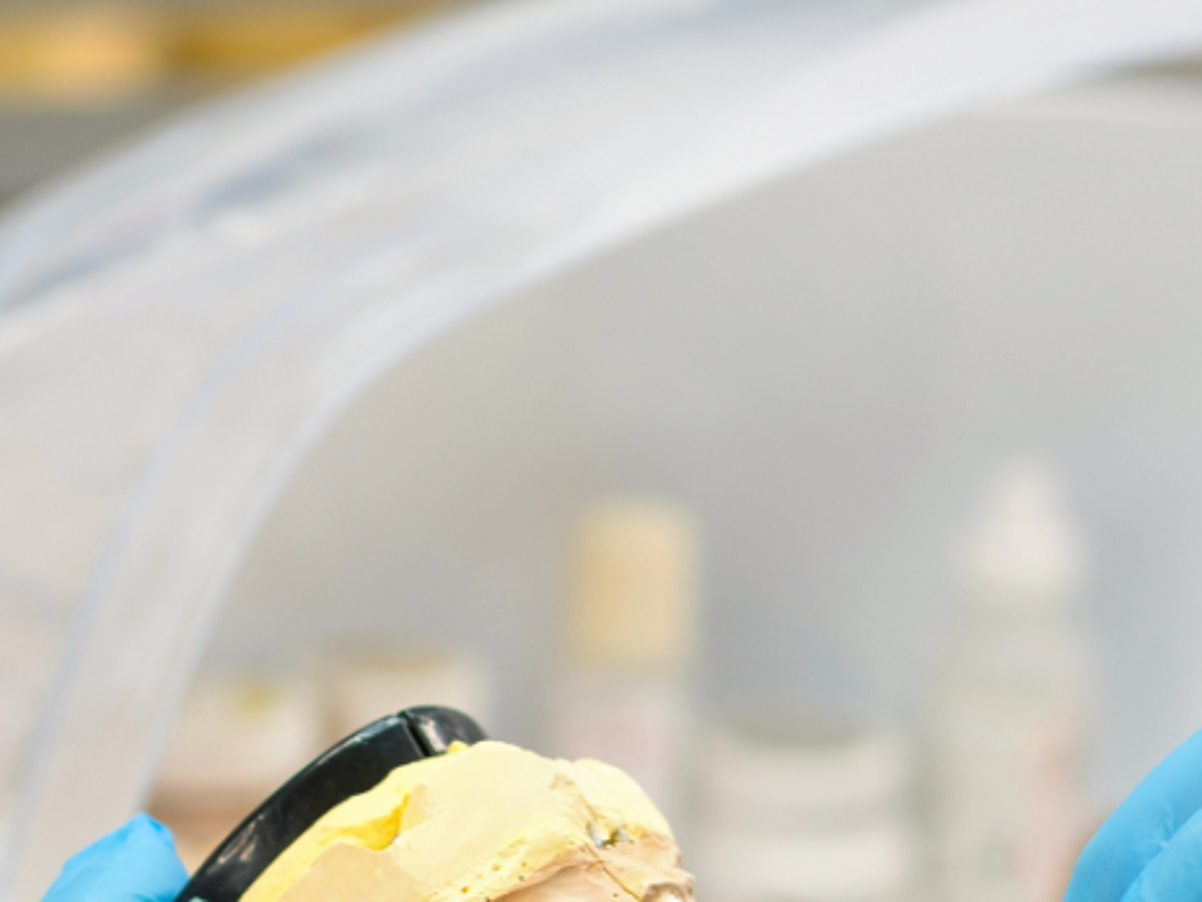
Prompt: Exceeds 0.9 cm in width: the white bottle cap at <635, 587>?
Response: yes

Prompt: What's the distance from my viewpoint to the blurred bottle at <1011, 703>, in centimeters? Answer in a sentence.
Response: The range from the camera to the blurred bottle at <1011, 703> is 61.4 cm.

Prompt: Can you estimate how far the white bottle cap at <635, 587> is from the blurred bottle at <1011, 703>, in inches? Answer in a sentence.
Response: Between the blurred bottle at <1011, 703> and the white bottle cap at <635, 587>, the distance is 2.9 in.

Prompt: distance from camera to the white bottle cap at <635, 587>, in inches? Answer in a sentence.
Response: The distance from the camera to the white bottle cap at <635, 587> is 23.3 in.

